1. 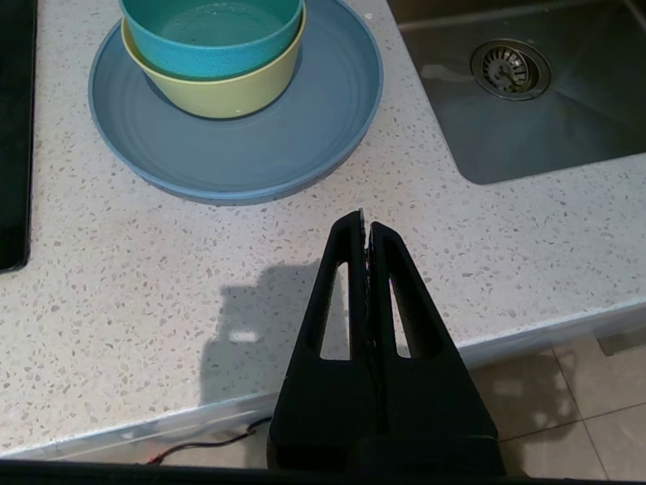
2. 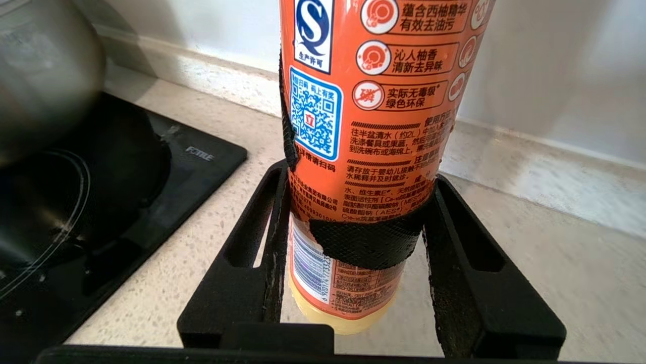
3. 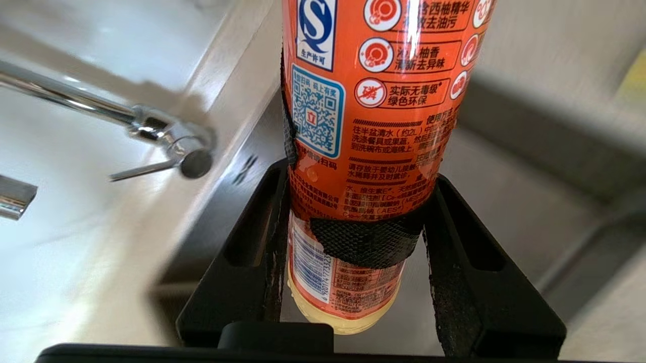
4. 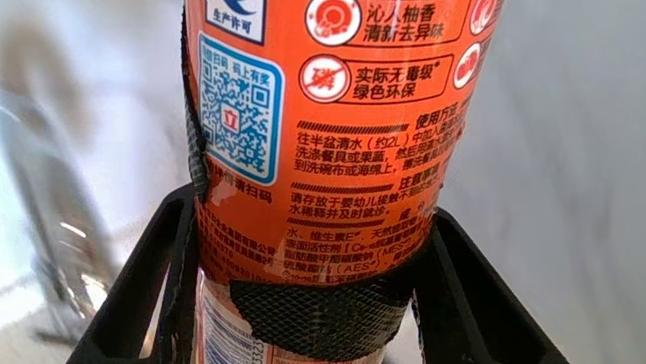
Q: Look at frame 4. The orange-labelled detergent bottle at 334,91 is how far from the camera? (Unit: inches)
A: about 3in
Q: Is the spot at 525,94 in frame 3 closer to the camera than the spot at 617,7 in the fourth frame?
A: yep
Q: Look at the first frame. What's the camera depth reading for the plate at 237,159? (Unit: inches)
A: about 11in
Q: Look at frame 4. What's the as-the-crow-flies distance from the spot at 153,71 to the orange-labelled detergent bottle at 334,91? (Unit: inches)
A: about 16in
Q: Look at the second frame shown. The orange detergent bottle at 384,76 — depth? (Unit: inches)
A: about 3in
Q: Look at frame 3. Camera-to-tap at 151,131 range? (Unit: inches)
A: about 16in
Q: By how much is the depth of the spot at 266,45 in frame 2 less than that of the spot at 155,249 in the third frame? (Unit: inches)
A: 9in
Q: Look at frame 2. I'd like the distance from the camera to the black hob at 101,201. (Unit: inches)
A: about 10in
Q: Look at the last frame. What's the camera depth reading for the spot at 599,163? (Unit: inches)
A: about 18in
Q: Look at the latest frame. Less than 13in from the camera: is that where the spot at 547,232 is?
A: nope
